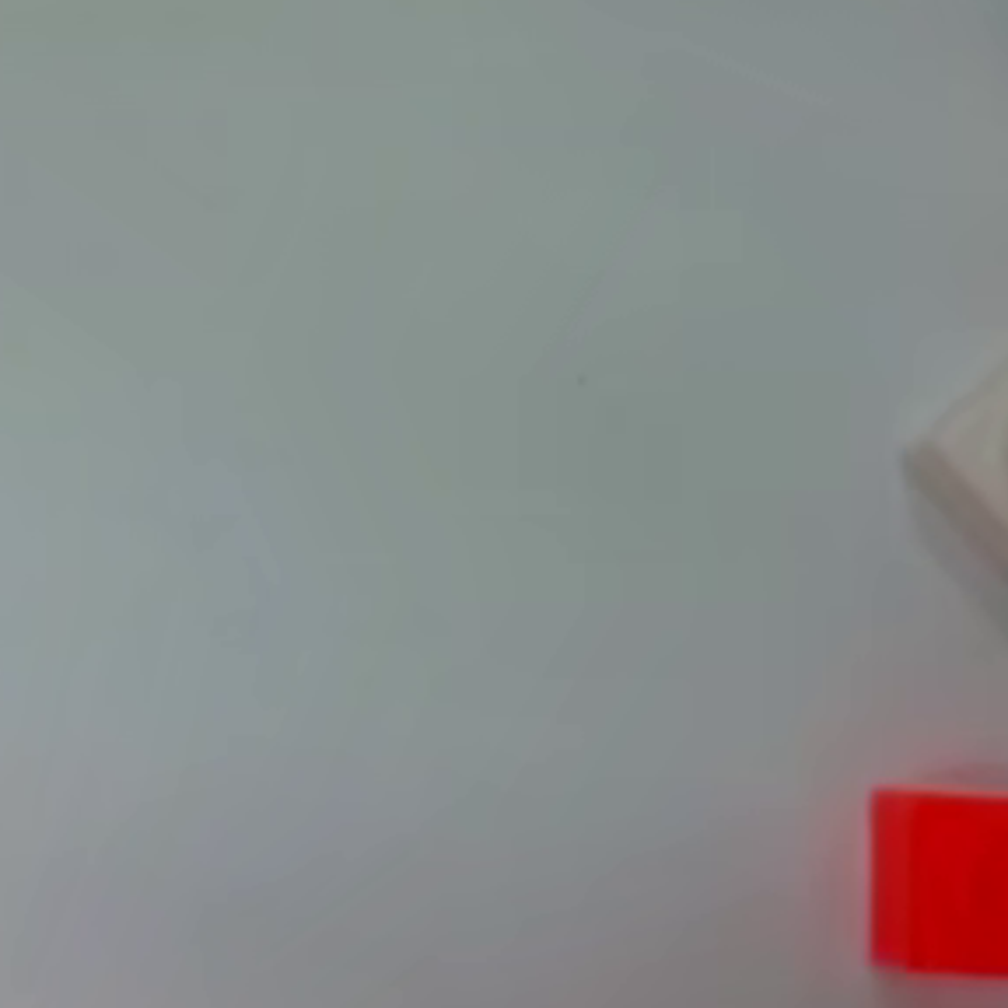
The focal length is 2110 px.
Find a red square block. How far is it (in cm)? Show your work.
Pixel: (978, 873)
Endpoints: (976, 796), (976, 974)
Apparent size = 974 − 796 = 178 px
True size ≈ 1.5 cm
Depth = focal length × true size ÷ apparent size = 2110 × 1.5 ÷ 178 = 17.8 cm
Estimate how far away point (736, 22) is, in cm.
21.2
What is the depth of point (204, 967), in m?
0.192
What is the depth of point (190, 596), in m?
0.199
